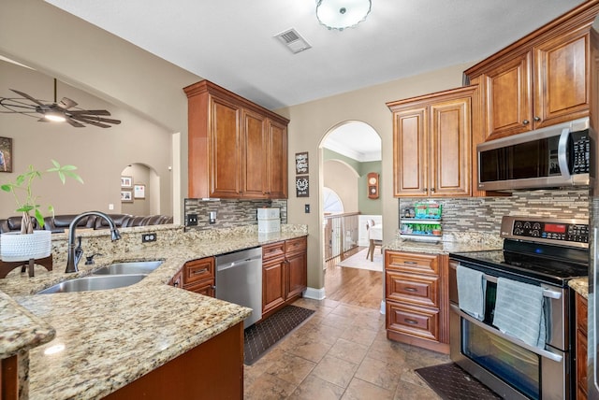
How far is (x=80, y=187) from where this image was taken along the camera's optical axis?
5336 millimetres

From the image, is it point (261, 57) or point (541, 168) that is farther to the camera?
point (261, 57)

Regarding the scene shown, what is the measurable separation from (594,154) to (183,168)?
2.99m

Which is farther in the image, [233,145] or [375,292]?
[375,292]

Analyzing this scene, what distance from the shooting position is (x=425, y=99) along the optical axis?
2500 millimetres

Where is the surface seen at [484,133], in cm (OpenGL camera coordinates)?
(153, 55, -221)

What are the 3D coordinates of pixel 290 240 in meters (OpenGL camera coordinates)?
(-0.11, -0.49, -3.19)

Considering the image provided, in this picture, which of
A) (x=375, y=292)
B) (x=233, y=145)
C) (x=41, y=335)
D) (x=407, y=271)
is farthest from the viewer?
(x=375, y=292)

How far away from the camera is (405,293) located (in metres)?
2.37

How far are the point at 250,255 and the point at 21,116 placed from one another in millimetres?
5123

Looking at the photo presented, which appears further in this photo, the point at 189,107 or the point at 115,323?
the point at 189,107

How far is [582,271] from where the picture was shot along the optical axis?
152 centimetres

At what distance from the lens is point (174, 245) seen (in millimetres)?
2570

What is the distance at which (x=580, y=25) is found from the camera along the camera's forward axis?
1.61m

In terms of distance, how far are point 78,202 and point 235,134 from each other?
4.49 m

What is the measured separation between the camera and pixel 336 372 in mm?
2000

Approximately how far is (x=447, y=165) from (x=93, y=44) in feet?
10.2

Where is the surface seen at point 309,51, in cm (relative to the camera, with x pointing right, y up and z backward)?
(9, 136, -243)

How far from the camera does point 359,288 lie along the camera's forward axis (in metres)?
3.81

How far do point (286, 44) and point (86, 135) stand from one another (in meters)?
5.24

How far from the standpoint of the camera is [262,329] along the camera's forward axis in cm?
267

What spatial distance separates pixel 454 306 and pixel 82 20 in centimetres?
359

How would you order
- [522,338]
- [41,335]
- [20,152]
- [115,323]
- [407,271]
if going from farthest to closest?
[20,152], [407,271], [522,338], [115,323], [41,335]
